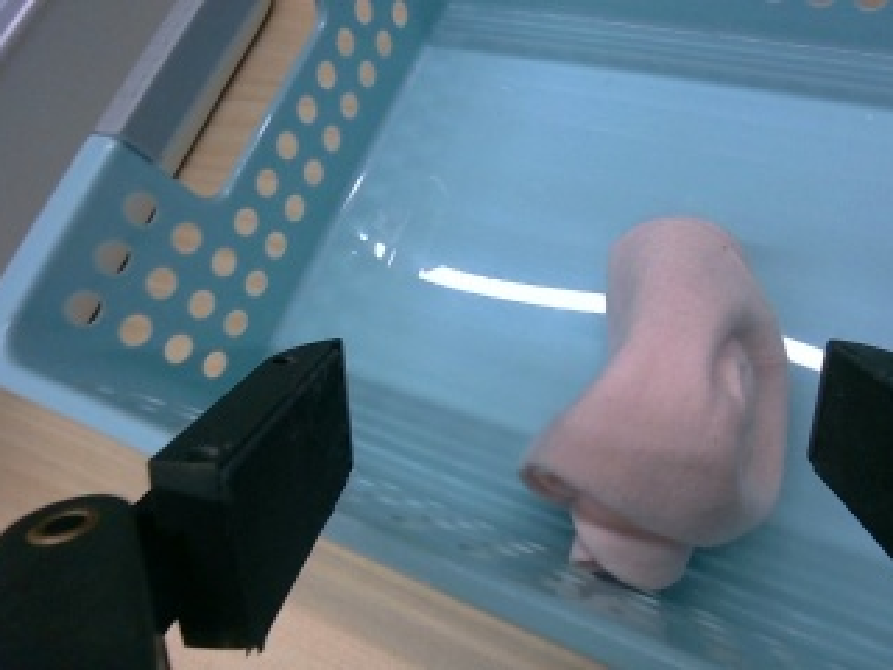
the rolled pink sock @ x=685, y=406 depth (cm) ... 12.7
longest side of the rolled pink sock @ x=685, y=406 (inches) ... 3.4
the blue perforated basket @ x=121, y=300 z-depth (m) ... 0.165
